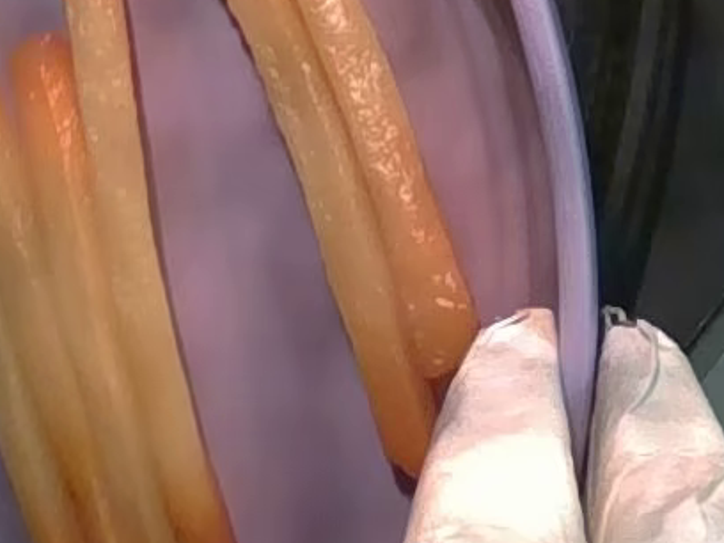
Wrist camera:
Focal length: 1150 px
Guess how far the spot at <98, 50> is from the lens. Roughly 17.4 centimetres from the viewpoint.
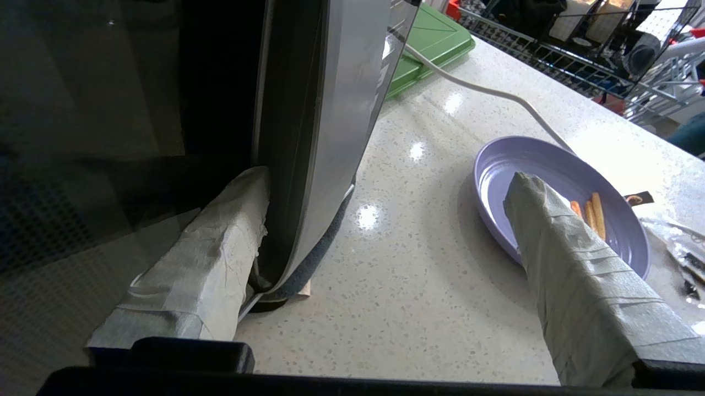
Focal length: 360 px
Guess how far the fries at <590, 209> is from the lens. Roughly 40.9 centimetres from the viewpoint.
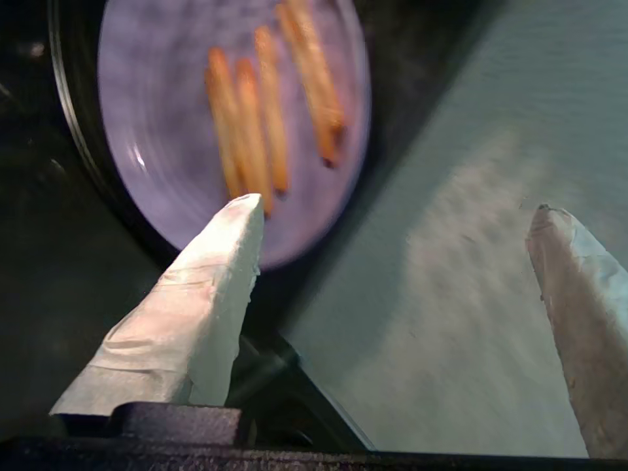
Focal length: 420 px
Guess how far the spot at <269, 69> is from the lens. Roughly 25.7 centimetres from the viewpoint.
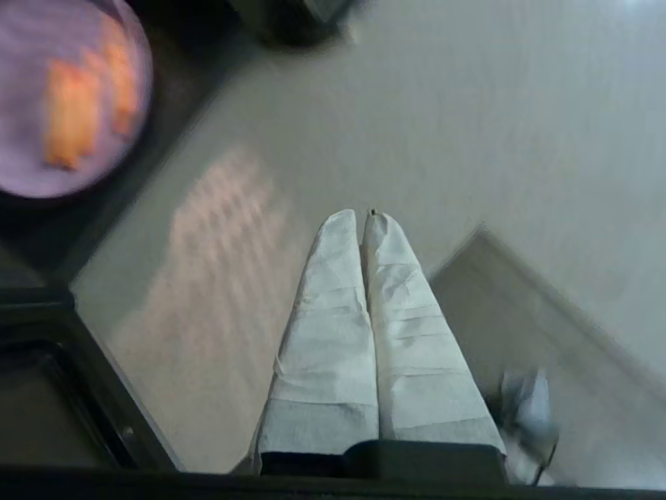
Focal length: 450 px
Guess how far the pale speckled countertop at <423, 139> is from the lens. Roughly 40.0 centimetres from the viewpoint.
